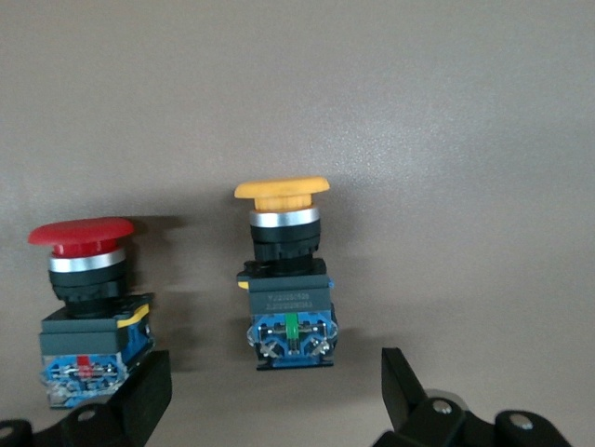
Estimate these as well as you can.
Could you tell me how long the yellow cap is in the real world, in inches? About 1.3 inches.
how wide would u say the yellow cap is
[inches] About 0.5 inches.
depth of the red-capped button
[inches] About 5.5 inches.
Checking: how far is the yellow cap from my camera right now, in inches? About 5.5 inches.
